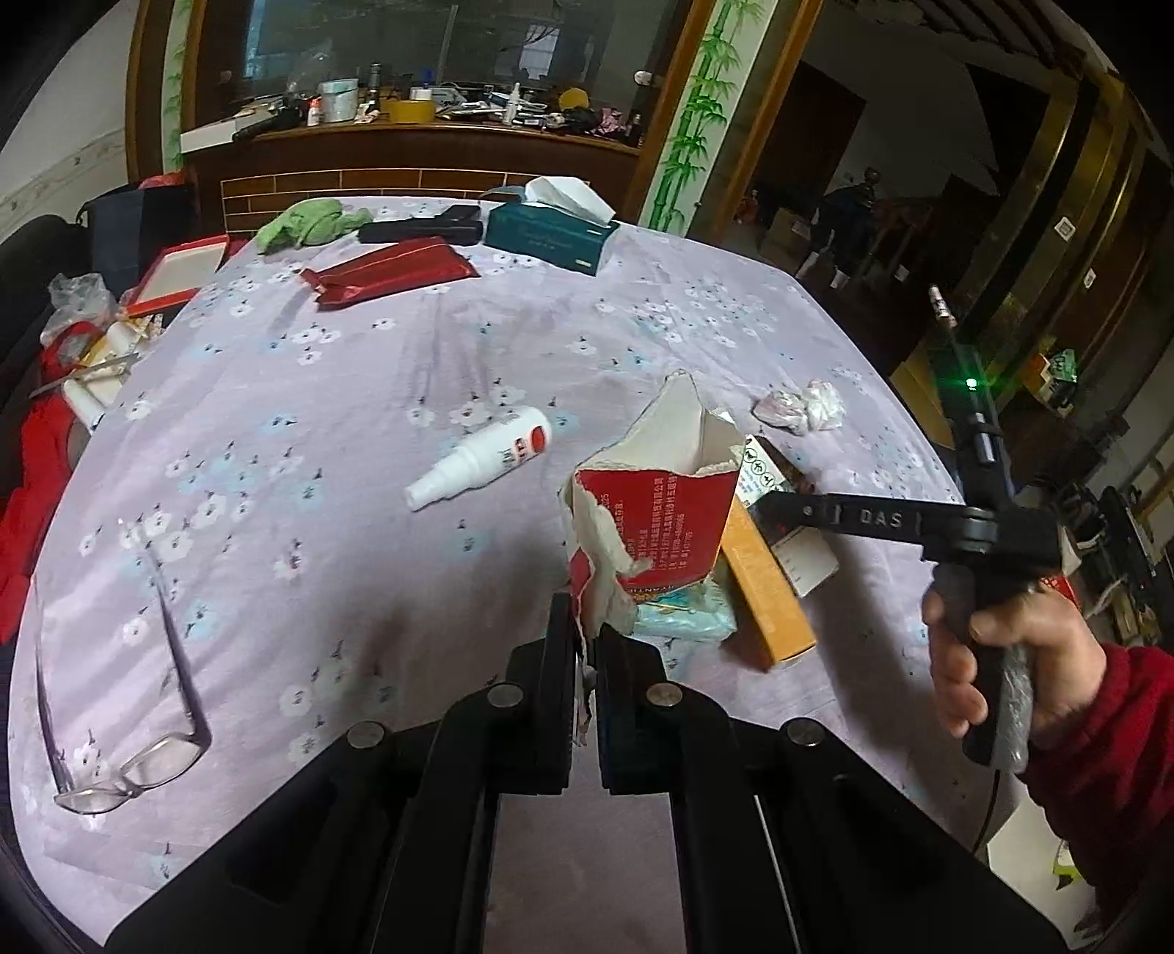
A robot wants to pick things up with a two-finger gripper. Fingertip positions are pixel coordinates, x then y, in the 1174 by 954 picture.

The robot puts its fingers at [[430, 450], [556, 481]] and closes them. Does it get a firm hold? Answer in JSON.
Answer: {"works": true}

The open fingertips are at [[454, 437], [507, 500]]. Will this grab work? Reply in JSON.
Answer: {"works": true}

